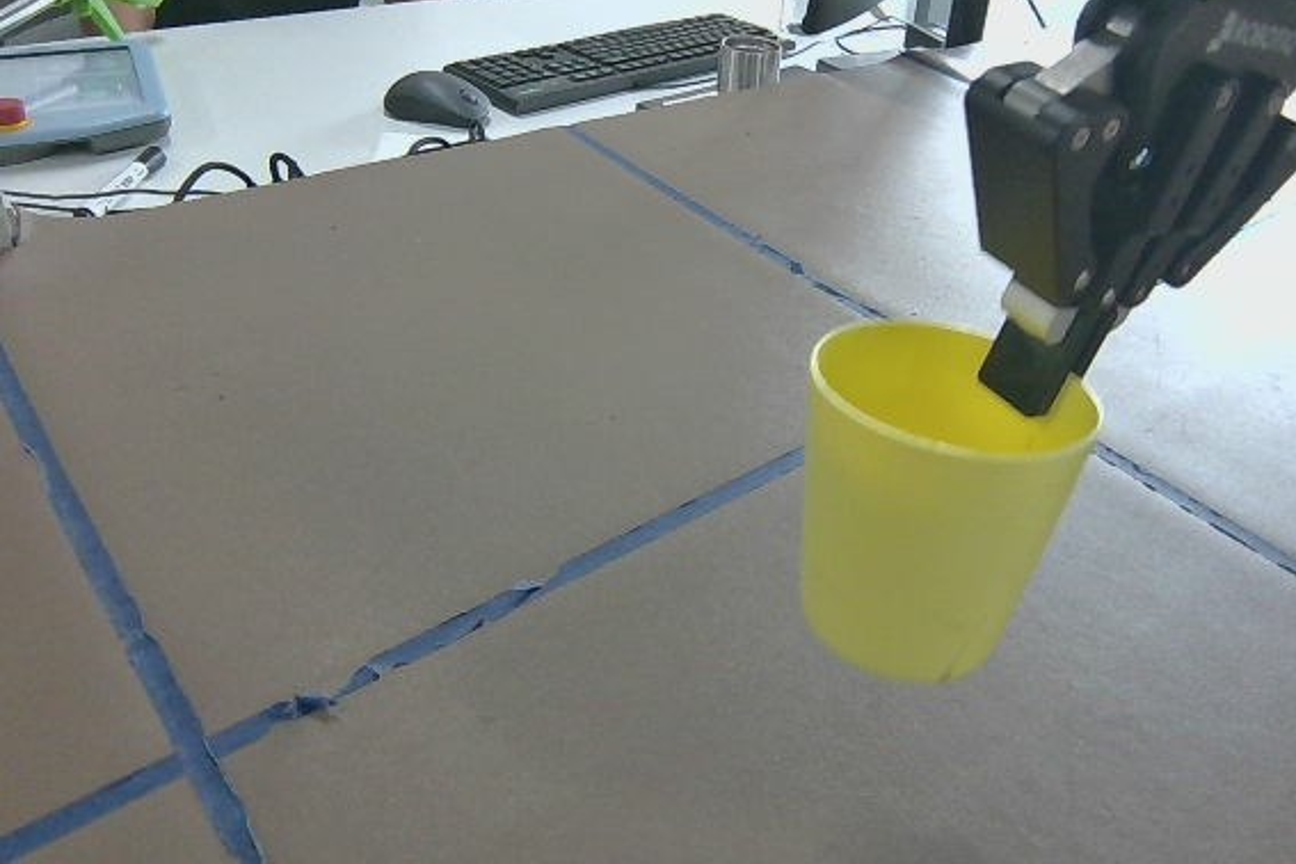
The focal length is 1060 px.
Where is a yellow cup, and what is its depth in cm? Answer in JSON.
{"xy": [938, 488], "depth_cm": 27.4}
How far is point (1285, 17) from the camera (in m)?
0.252
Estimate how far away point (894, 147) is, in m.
0.852
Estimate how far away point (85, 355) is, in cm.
51.4
